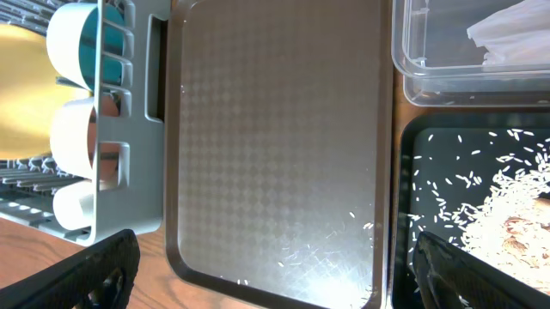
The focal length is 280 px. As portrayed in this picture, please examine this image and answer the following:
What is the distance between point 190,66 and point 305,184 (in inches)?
9.30

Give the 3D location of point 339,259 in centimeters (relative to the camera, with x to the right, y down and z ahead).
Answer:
(7.3, 11.5, 29.9)

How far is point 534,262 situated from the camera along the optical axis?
223 mm

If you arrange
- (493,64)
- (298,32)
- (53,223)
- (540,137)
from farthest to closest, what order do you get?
1. (53,223)
2. (298,32)
3. (540,137)
4. (493,64)

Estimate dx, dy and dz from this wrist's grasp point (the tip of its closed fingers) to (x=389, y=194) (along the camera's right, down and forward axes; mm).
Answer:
(115, 6, 178)

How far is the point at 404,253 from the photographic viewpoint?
0.884 ft

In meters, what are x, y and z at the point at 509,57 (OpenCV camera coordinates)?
(0.167, -0.067, 0.194)

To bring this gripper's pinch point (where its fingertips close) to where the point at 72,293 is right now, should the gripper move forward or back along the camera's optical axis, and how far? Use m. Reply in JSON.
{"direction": "back", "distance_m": 0.029}

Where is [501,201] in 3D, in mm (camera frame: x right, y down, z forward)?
(195, 41, 235)

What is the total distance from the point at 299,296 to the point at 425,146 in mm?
215

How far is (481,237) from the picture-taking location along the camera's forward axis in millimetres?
241

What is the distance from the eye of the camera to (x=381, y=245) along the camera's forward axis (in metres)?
0.277

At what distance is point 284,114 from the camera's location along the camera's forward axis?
0.329m

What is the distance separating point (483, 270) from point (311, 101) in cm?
25.9

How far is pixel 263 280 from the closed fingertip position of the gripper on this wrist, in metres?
0.278

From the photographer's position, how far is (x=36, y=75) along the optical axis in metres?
0.401

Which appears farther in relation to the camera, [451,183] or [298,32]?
[298,32]

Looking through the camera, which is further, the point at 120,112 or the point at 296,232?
the point at 120,112

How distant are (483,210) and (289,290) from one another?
0.217 m

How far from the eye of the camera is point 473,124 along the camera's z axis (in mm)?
244

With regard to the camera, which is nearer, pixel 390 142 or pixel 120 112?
pixel 390 142

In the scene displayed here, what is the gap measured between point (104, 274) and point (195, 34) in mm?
380

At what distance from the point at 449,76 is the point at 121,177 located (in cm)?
38.2

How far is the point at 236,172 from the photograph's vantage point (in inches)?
14.18

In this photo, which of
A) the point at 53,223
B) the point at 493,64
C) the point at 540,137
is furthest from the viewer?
the point at 53,223

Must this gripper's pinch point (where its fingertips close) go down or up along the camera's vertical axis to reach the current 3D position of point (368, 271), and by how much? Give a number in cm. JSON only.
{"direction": "down", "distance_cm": 8.7}

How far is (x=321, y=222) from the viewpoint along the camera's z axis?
30.8 centimetres
